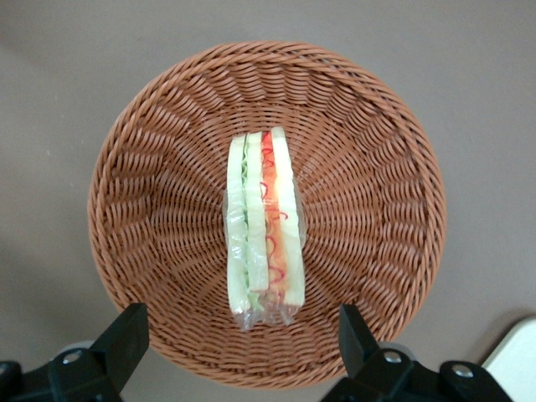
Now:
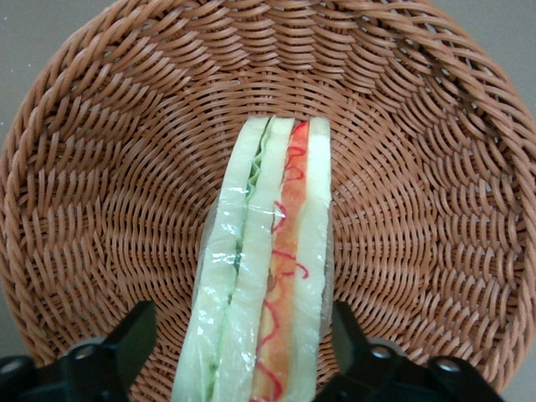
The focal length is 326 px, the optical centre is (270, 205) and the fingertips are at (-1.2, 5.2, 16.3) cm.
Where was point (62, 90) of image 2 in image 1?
[118, 150]
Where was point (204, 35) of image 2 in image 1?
[193, 96]
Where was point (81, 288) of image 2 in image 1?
[150, 279]
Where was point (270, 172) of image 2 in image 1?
[253, 166]
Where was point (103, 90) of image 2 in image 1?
[140, 144]
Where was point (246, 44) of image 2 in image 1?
[220, 94]
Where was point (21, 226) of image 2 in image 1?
[108, 242]
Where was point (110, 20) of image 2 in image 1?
[139, 102]
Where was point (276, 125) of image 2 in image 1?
[251, 138]
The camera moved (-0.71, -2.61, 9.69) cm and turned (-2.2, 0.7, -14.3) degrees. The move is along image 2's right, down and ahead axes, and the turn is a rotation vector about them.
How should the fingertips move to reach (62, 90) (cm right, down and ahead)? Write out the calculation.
Match in image 1: (118, 150)
Lens distortion: small
With the camera's turn undone = (118, 150) rotated by (2.2, -0.7, 14.3) degrees = (132, 100)
Shift in x = 132 − 62 = 70 px
Pixels from centre = 132 − 270 = -138 px
Depth = (focal length × move right − pixels from centre × move ahead) / shift = (326 × (-0.71) − (-138) × 9.69) / 70 = (-231.46 − (-1337.22)) / 70 = 1105.76 / 70 = 15.8 cm
Right of the camera = (x − centre x) × depth / focal length = (62 − 270) × 15.8 / 326 = -10.1 cm
Down from the camera = (y − centre y) × depth / focal length = (90 − 205) × 15.8 / 326 = -5.6 cm
From the fingertips = (right, down, depth) − fingertips = (-10.1, -5.6, 15.8) − (-1.2, 5.2, 16.3) = (-8.9, -10.8, -0.5) cm
Between the fingers? no
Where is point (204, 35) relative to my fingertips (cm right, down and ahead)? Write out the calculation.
Match in image 1: (193, 96)
Lens distortion: small
With the camera's turn undone = (193, 96) rotated by (2.2, -0.7, 14.3) degrees = (219, 65)
Shift in y = 65 − 35 = 30 px
Pixels from centre = 65 − 205 = -140 px
Depth = (focal length × move down − pixels from centre × move ahead) / shift = (326 × (-2.61) − (-140) × 9.69) / 30 = (-850.86 − (-1356.6)) / 30 = 505.74 / 30 = 16.9 cm
Right of the camera = (x − centre x) × depth / focal length = (204 − 270) × 16.9 / 326 = -3.4 cm
Down from the camera = (y − centre y) × depth / focal length = (35 − 205) × 16.9 / 326 = -8.8 cm
From the fingertips = (right, down, depth) − fingertips = (-3.4, -8.8, 16.9) − (-1.2, 5.2, 16.3) = (-2.2, -14.0, 0.6) cm
Between the fingers? no
